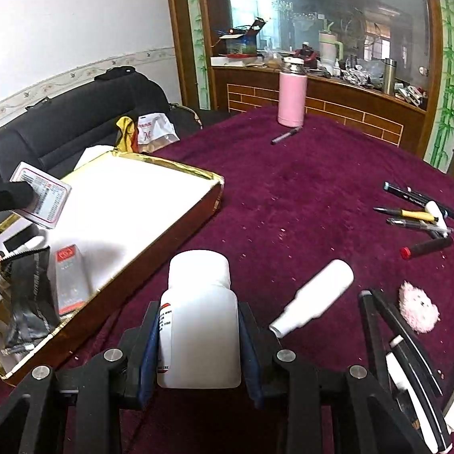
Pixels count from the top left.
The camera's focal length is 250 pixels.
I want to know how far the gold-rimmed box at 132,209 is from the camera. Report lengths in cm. Maybe 32.4 centimeters.
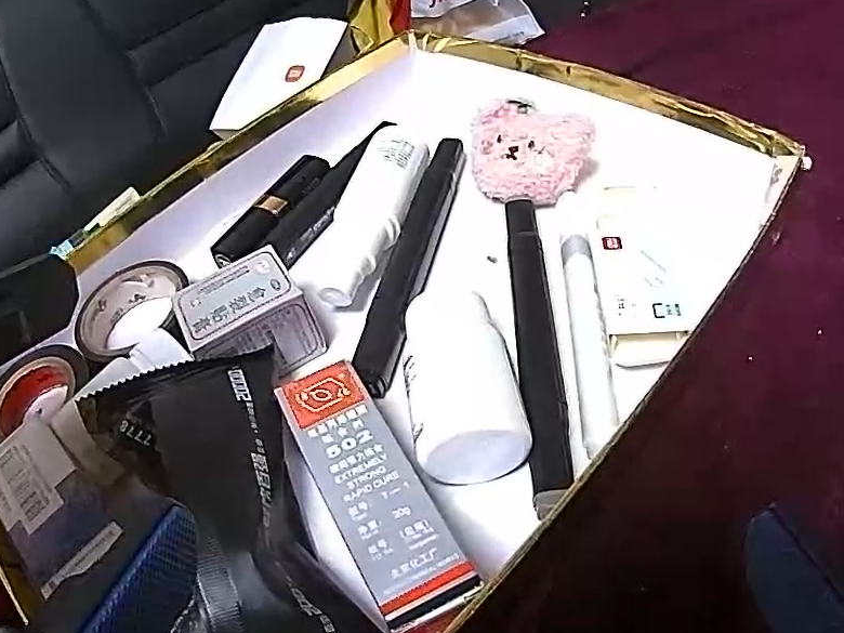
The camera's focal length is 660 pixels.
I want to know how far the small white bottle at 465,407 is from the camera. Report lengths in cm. Maybe 19.3 centimeters.
